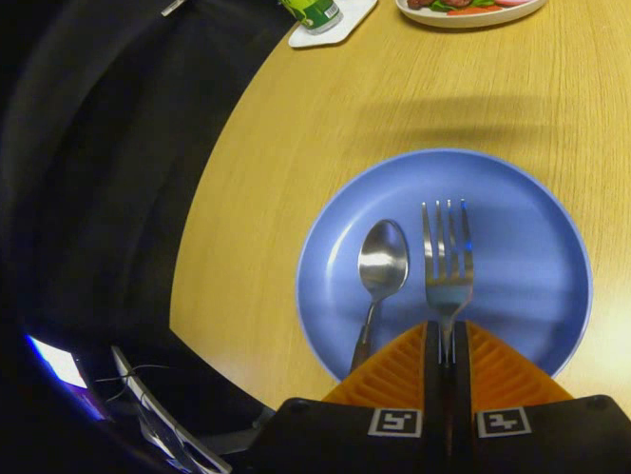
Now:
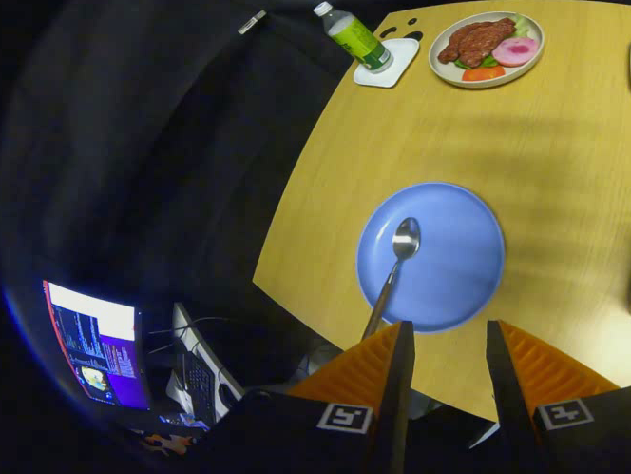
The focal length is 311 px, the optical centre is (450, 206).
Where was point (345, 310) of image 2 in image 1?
[297, 376]
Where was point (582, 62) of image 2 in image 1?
[599, 6]
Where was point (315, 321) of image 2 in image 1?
[254, 386]
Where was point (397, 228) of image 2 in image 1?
[365, 241]
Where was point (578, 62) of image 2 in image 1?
[595, 6]
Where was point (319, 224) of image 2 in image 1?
[240, 239]
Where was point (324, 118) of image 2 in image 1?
[250, 94]
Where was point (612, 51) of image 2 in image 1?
out of view
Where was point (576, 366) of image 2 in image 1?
on the gripper
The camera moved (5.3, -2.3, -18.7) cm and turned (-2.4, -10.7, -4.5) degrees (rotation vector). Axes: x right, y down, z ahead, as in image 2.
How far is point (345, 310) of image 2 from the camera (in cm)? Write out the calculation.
Match in image 1: (297, 376)
Lens distortion: too large to triangulate
Estimated depth ≈ 44.8 cm
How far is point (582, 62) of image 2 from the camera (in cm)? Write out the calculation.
Match in image 1: (599, 6)
Lens distortion: too large to triangulate
Estimated depth ≈ 41.6 cm
